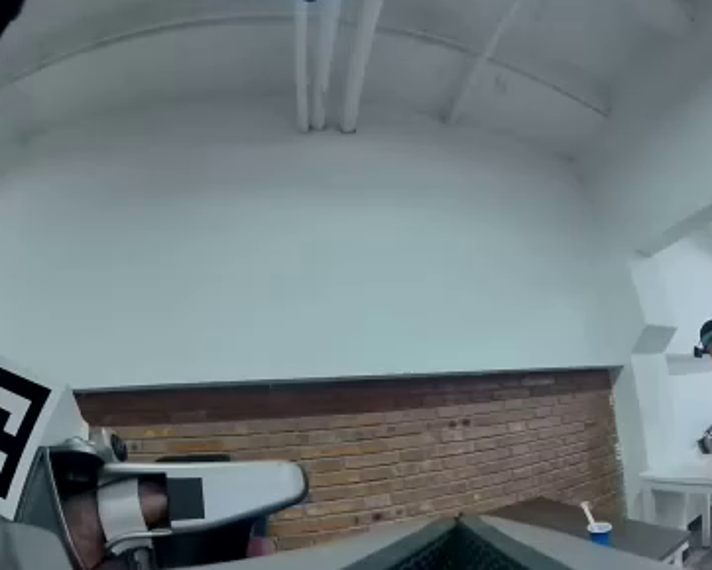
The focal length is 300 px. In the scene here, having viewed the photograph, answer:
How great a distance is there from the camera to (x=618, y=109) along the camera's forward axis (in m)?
1.484

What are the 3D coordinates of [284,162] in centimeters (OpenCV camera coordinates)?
(-36.3, -59.9, 153.9)

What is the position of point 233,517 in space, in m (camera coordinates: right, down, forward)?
(-0.067, 0.102, 0.117)

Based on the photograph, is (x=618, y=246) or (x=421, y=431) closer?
(x=421, y=431)

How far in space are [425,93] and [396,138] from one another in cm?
38.5

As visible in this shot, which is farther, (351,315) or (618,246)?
(618,246)

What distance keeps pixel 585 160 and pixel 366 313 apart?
6.599 feet

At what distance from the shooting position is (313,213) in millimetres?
1408

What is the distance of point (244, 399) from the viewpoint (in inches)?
45.57

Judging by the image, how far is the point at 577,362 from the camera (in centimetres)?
117.5

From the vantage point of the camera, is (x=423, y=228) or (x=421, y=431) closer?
(x=421, y=431)

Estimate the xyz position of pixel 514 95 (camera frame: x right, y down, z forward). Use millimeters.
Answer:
(865, -1245, 1624)

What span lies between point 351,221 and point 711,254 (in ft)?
13.148

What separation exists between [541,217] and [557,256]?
278 millimetres

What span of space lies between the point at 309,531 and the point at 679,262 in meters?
3.487

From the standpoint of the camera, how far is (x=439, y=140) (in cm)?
175.1

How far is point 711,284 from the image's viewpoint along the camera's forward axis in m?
1.729

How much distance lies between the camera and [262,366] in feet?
3.590

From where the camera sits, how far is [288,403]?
3.799ft

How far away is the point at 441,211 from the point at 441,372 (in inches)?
32.33

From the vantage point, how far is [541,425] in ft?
3.739
